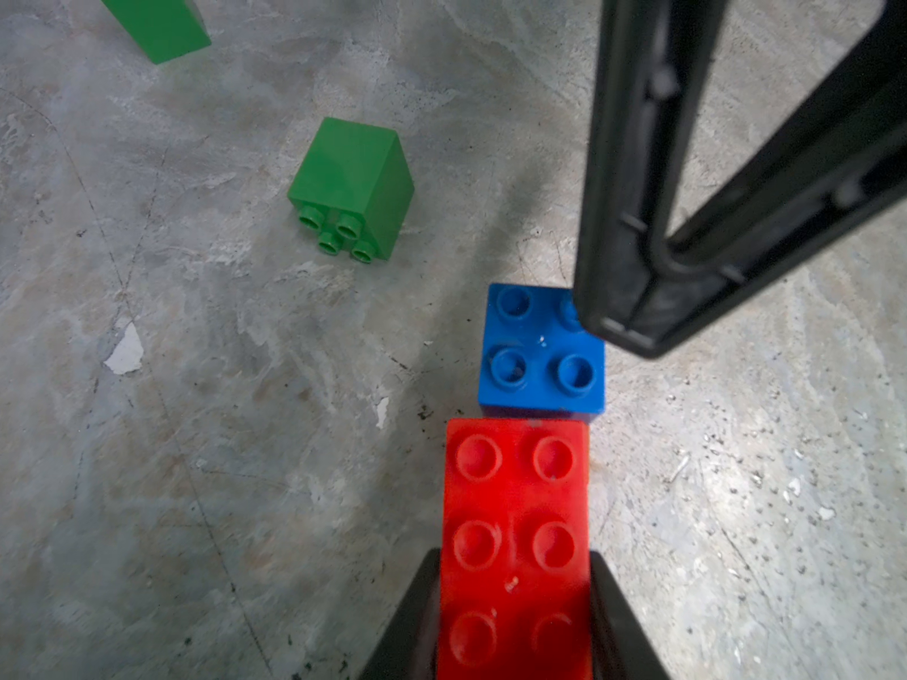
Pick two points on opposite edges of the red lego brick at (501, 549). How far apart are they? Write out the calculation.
Actual span ~ 3.1 cm
Opposite edges: (442, 549), (588, 549)
Span in pixels = 588 - 442 = 146 px
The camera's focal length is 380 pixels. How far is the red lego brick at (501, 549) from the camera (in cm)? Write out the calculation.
Depth = focal length * actual span / span in pixels = 380 * 3.1 / 146 = 8.1 cm
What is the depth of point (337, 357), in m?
0.160
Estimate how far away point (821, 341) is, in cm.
16.1
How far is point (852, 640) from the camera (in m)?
0.129
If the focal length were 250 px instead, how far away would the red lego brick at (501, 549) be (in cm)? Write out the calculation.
Depth = focal length * actual span / span in pixels = 250 * 3.1 / 146 = 5.3 cm
